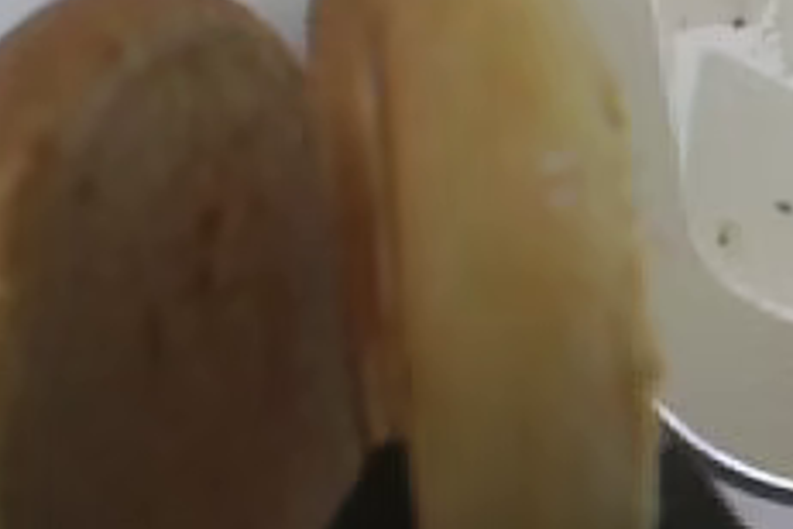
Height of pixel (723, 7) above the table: 0 millimetres.
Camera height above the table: 186 millimetres.
